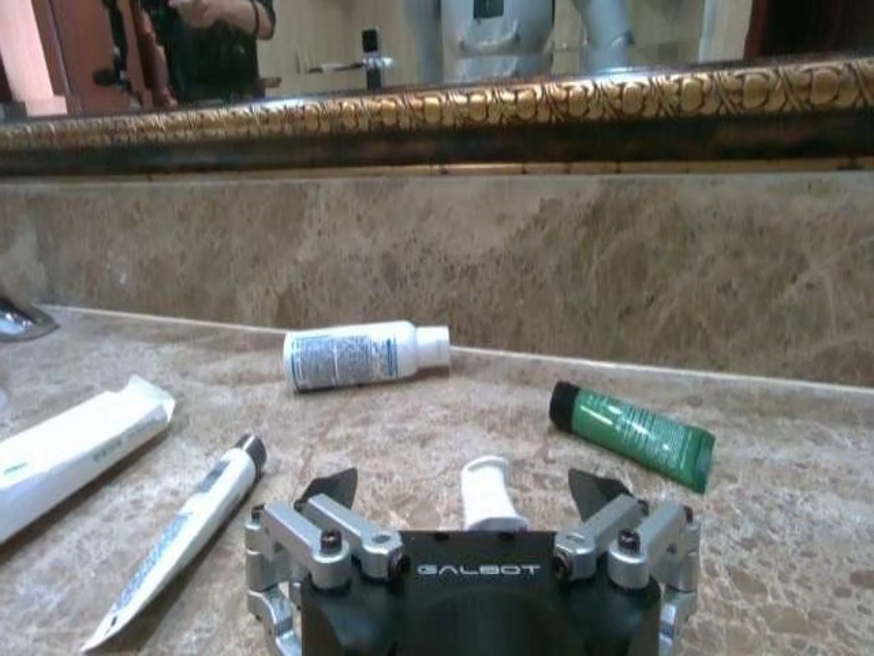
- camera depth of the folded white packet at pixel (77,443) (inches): 11.2
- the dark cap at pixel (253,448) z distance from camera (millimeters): 286
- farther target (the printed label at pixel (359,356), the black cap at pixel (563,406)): printed label
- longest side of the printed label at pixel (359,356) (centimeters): 8.5
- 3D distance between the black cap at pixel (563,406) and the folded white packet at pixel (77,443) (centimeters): 32.2
